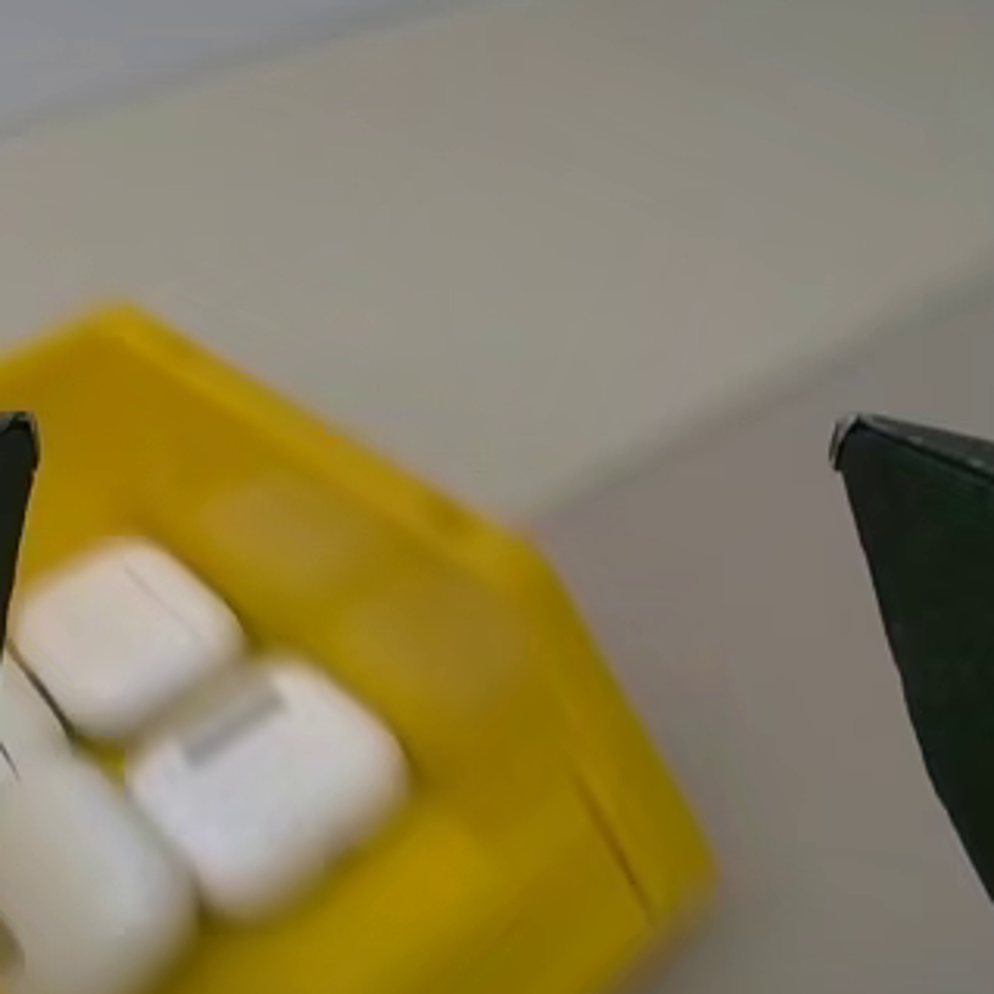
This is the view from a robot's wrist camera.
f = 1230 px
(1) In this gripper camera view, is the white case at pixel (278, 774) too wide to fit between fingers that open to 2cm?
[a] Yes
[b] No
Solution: a
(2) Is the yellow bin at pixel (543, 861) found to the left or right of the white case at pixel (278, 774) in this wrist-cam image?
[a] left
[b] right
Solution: b
